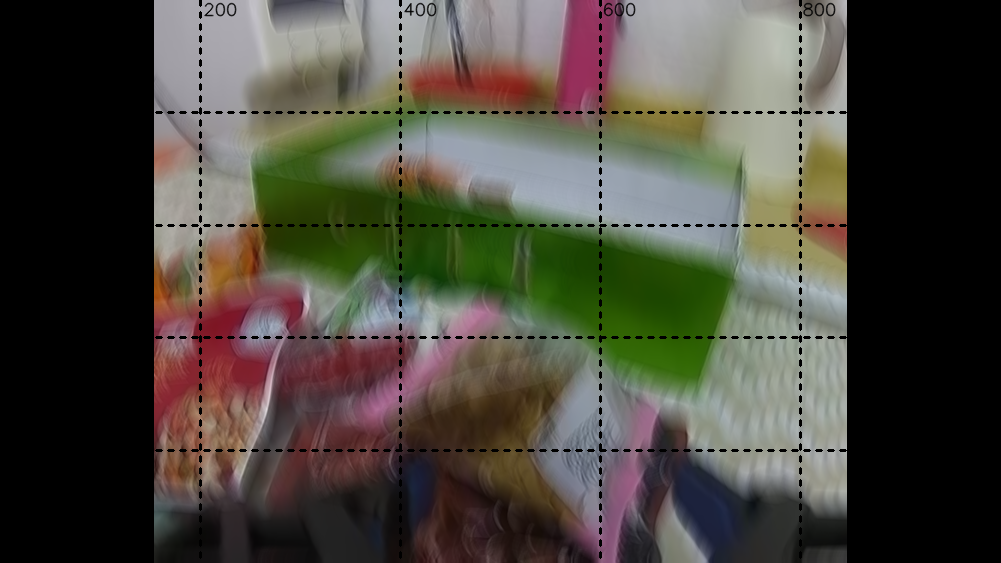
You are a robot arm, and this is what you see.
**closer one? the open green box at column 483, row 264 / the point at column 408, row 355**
The point at column 408, row 355.

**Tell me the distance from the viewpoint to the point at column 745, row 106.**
Approx. 21.1 inches.

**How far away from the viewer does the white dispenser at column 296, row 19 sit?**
Approx. 27.5 inches.

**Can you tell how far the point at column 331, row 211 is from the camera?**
Approx. 11.4 inches.

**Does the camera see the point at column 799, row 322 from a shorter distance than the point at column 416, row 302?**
No.

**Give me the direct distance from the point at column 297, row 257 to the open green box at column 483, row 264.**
Approx. 5.3 inches.

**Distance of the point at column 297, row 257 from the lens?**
Approx. 12.6 inches.

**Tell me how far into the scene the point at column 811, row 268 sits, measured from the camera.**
Approx. 14.8 inches.

